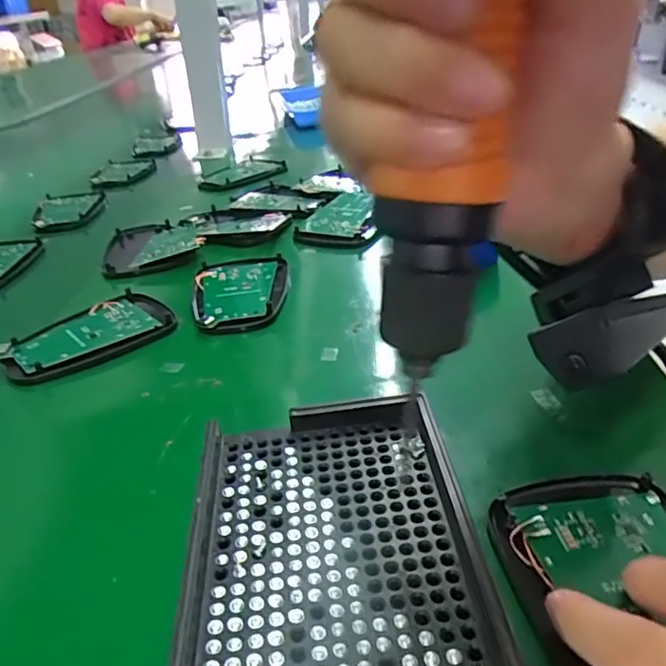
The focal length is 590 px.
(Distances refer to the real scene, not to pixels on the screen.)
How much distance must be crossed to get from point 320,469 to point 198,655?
78 mm

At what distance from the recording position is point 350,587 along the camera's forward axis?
0.179 m

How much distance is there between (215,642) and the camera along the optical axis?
0.554 ft

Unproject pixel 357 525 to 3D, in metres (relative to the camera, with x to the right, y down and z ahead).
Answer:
(0.008, 0.065, 0.200)

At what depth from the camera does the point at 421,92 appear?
4.92 inches

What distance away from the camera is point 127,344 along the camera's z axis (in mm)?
342

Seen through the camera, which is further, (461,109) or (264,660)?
(264,660)

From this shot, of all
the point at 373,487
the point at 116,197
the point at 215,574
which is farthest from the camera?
the point at 116,197

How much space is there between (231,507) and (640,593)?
0.131m

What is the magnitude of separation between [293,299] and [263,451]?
21.0 cm

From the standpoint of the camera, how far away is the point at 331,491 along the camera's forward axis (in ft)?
0.702

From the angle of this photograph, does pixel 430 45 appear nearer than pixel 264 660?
Yes

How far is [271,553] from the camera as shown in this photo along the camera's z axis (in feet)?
0.632

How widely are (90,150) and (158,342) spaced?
1005 mm

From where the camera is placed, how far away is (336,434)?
9.47 inches

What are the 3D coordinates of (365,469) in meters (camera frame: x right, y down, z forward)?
(0.012, 0.052, 0.222)

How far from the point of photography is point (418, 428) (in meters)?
0.238

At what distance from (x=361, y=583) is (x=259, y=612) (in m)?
0.032

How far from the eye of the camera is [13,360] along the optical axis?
33.7cm

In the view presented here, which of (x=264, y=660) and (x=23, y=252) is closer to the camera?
(x=264, y=660)

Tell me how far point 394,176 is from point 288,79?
2211 mm

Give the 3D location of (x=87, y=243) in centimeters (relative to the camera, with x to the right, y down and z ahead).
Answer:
(-23.2, -8.4, 55.6)

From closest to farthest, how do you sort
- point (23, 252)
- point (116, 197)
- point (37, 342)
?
point (37, 342), point (23, 252), point (116, 197)
